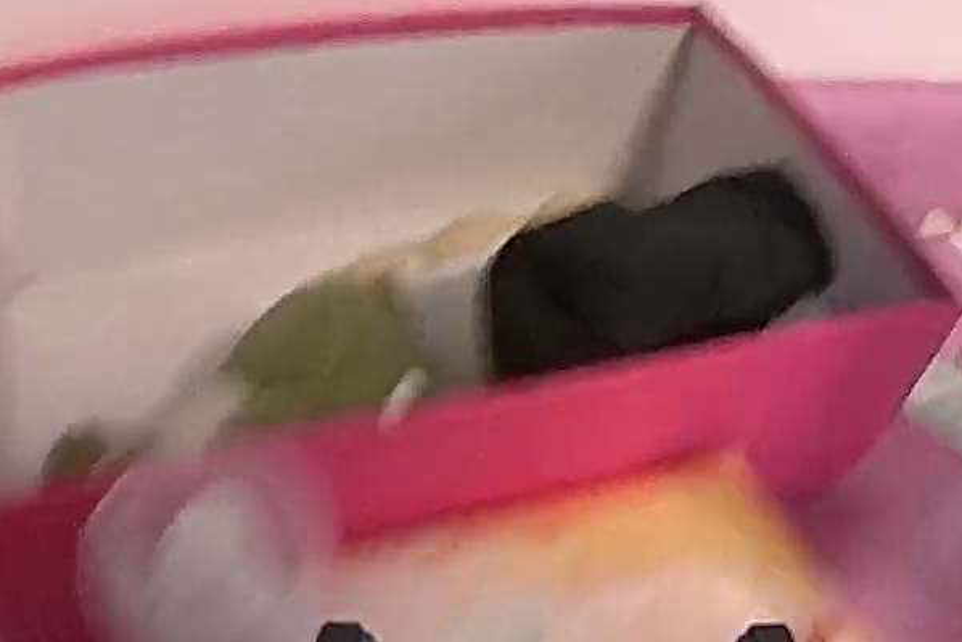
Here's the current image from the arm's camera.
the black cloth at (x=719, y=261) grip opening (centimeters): 4
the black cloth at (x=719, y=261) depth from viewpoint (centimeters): 24
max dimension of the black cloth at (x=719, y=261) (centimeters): 9
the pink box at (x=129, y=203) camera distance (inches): 13
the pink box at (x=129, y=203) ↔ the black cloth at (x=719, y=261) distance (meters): 0.21
